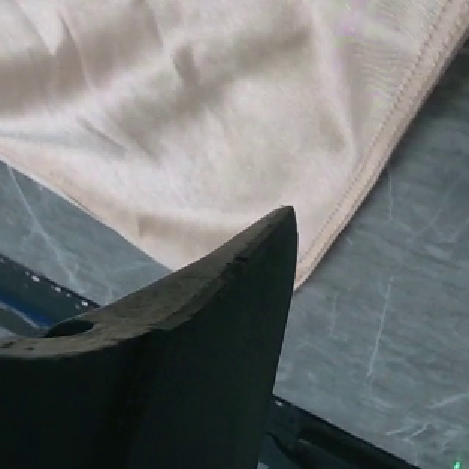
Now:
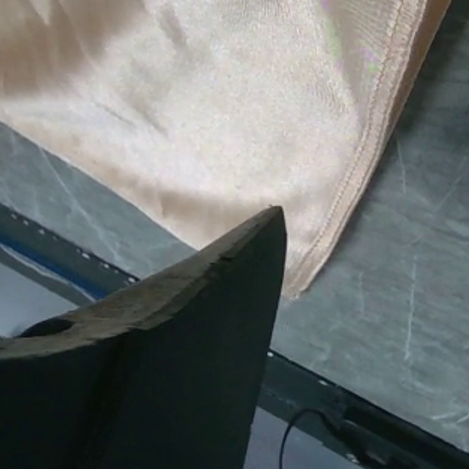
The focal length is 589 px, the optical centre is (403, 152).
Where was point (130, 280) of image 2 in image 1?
[83, 302]
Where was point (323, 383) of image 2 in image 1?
[279, 403]
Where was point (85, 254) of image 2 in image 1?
[35, 277]
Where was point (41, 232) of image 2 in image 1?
out of view
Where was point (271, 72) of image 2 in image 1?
[280, 112]
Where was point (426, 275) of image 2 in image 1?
[399, 295]
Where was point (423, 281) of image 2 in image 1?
[395, 300]
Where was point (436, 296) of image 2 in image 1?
[407, 314]
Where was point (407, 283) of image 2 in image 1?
[380, 302]
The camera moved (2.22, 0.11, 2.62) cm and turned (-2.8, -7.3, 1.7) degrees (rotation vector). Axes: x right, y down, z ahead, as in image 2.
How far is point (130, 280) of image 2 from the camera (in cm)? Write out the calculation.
Match in image 1: (83, 302)
Lens distortion: small
Without the rotation = (83, 302) rotated by (2.8, 7.3, -1.7) degrees = (181, 272)
Disparity in x = 181 - 130 = 51 px
Pixels from centre = 181 - 403 = -222 px
Depth = (focal length * move right - pixels from centre * move ahead) / disparity = (589 * 2.22 - (-222) * 2.62) / 51 = (1307.58 - (-581.64)) / 51 = 1889.22 / 51 = 37.0 cm
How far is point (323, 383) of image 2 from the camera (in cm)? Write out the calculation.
Match in image 1: (279, 403)
Lens distortion: small
Without the rotation = (279, 403) rotated by (2.8, 7.3, -1.7) degrees = (364, 368)
Disparity in x = 364 - 323 = 41 px
Pixels from centre = 364 - 403 = -39 px
Depth = (focal length * move right - pixels from centre * move ahead) / disparity = (589 * 2.22 - (-39) * 2.62) / 41 = (1307.58 - (-102.18)) / 41 = 1409.76 / 41 = 34.4 cm
